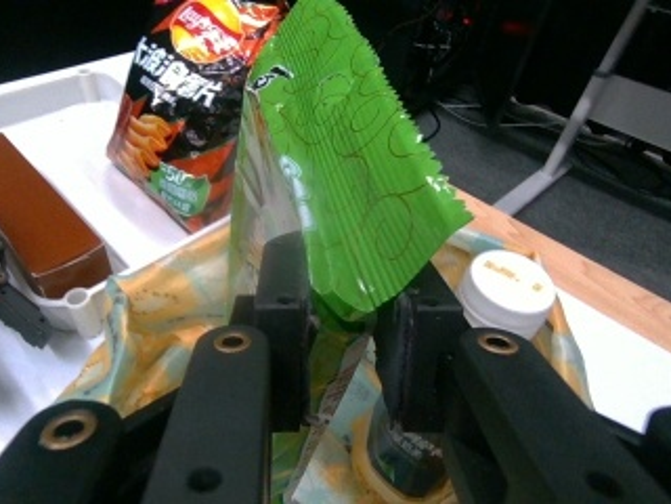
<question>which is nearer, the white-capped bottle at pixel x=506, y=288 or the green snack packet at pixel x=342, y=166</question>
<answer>I'd say the green snack packet.</answer>
